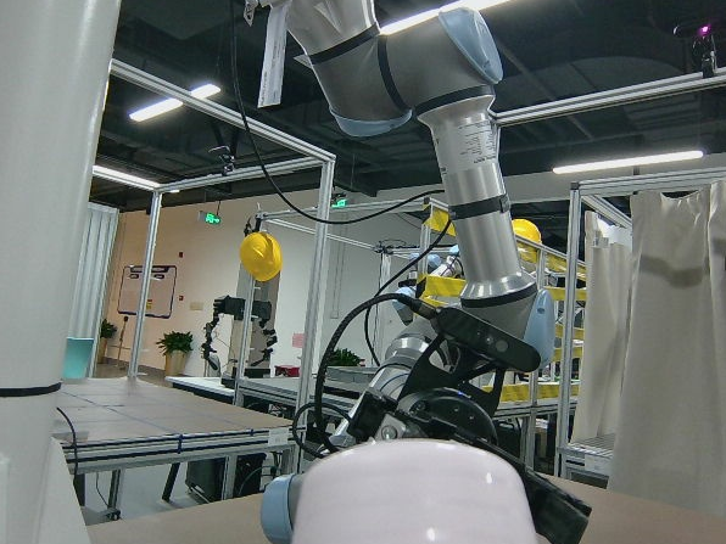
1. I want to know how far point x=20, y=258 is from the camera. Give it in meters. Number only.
0.472
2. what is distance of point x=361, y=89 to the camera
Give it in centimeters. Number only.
80.7
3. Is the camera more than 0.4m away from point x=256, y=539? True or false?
true
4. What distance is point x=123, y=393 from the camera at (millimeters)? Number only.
2141
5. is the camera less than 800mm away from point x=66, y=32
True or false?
true
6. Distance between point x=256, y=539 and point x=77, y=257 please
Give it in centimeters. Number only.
46.5
